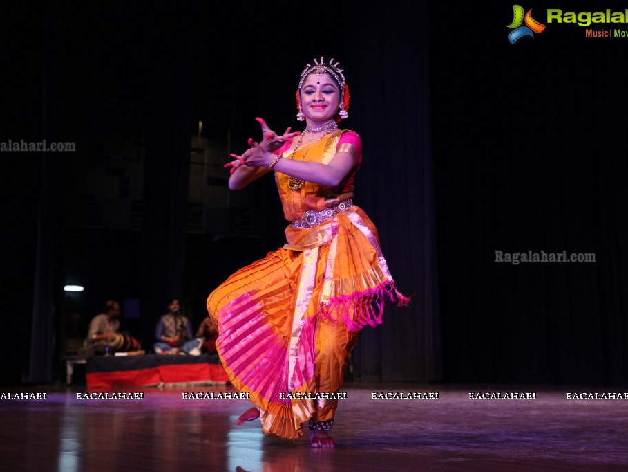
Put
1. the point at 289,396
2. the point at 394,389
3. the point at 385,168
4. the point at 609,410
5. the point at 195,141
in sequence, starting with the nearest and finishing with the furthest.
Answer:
the point at 289,396 → the point at 609,410 → the point at 394,389 → the point at 385,168 → the point at 195,141

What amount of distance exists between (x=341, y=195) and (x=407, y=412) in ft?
6.63

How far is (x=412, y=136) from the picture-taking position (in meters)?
9.53

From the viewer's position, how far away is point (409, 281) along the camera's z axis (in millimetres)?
9461

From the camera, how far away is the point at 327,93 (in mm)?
3291

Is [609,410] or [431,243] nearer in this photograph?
[609,410]

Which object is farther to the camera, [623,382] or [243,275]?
[623,382]

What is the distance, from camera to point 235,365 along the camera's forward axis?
311 cm

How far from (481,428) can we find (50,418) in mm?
2263

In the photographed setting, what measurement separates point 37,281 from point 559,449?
7.75 metres

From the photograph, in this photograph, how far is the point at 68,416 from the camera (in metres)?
4.47

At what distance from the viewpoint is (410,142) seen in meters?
9.54

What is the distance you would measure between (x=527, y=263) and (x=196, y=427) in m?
6.07

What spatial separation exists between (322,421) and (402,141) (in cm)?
690

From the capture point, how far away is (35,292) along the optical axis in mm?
9437

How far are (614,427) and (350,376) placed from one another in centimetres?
640

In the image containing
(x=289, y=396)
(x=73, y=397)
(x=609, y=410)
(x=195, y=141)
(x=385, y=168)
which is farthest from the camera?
(x=195, y=141)

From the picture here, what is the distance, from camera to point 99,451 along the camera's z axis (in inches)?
110

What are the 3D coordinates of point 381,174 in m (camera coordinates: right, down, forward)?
(0.81, -0.74, 9.67)

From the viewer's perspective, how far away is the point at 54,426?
12.5 ft

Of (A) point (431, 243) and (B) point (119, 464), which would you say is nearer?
(B) point (119, 464)

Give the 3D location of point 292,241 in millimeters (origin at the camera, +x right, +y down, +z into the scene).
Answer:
(-87, 21, 3264)

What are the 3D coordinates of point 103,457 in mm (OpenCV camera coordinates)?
(-689, 722, 2636)
